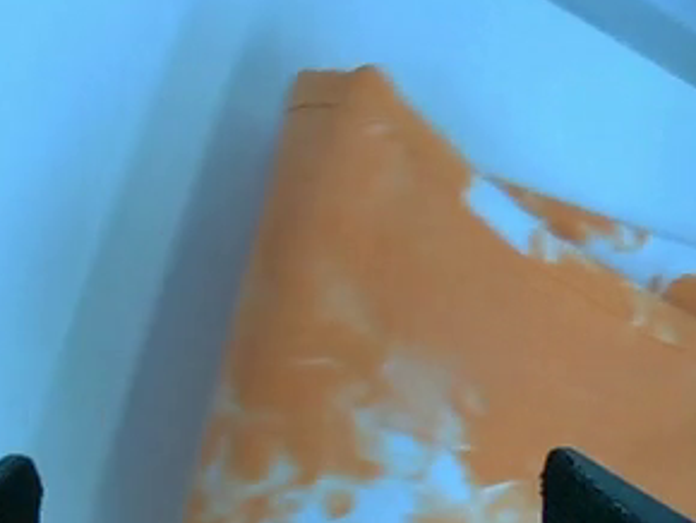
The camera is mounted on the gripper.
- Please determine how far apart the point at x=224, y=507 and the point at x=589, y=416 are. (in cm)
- Approx. 15.0 centimeters
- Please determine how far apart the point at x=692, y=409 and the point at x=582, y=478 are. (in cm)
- Approx. 25.3 centimeters
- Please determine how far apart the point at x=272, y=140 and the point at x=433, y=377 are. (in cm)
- Approx. 10.2 centimeters
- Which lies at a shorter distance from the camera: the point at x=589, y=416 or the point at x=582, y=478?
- The point at x=582, y=478
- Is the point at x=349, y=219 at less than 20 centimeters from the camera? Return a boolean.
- False
